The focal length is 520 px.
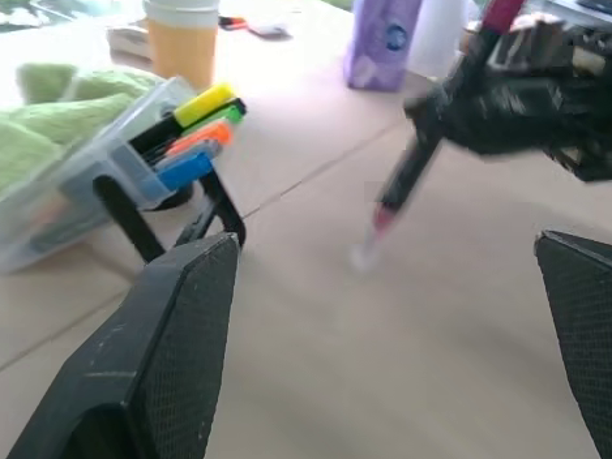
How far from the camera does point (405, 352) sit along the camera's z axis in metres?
0.264

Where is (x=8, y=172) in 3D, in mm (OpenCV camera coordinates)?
(-170, -33, 305)

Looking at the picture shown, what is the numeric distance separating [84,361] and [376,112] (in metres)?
0.478

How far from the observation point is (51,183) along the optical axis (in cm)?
26.1

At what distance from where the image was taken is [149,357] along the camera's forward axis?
63 millimetres

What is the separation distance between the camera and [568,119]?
0.639 ft

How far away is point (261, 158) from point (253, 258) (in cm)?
13.0

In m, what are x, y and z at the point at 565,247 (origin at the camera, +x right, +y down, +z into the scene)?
(0.047, 0.003, 0.089)

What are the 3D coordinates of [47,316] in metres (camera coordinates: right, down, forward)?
(-0.125, 0.042, 0.258)

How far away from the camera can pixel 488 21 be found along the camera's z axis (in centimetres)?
18.5

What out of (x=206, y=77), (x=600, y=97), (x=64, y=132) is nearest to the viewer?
(x=600, y=97)

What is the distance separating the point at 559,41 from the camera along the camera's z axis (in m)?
0.214

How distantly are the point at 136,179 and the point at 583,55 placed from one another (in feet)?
0.659

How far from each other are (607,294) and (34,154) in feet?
1.051

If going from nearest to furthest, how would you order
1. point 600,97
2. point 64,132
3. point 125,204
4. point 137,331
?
point 137,331 < point 600,97 < point 125,204 < point 64,132

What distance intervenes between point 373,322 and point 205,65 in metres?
0.313

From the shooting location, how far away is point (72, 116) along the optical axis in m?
0.345

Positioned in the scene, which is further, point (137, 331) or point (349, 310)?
point (349, 310)

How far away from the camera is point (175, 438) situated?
6.8 cm

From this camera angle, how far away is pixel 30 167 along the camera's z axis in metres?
0.307

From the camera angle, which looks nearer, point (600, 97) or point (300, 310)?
point (600, 97)

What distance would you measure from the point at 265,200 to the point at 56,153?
5.35 inches

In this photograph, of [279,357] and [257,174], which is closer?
[279,357]
